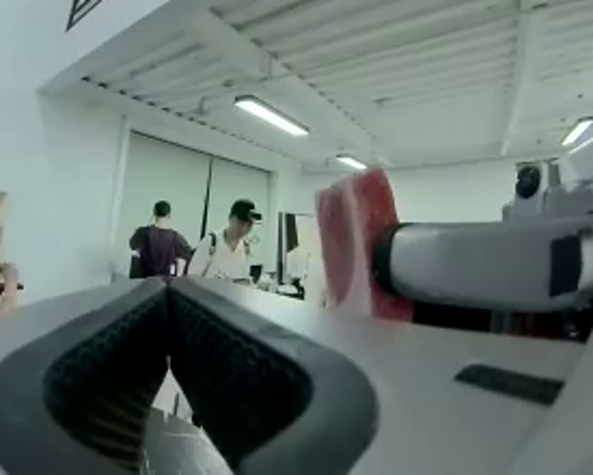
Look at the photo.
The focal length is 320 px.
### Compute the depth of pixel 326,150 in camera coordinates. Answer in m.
5.8 meters

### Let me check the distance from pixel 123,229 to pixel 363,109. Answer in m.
3.2 meters

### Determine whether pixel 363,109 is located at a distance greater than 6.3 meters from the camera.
No

